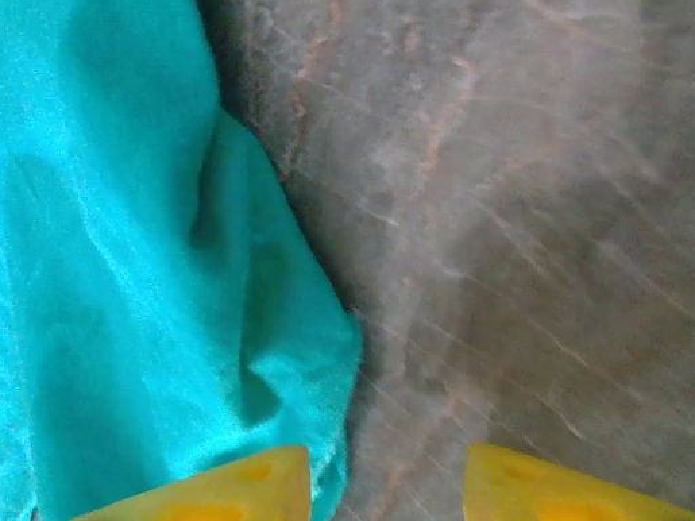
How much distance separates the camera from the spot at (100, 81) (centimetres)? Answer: Somewhere near 8.8 cm.
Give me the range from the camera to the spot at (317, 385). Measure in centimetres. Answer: Estimated at 10.0 cm.
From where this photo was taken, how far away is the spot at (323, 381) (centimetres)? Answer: Maybe 10.0 cm.
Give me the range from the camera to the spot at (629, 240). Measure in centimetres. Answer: That's 6.8 cm.
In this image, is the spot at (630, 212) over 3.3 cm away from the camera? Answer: Yes.
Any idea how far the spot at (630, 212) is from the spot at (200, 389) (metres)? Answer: Best guess: 0.077 m.
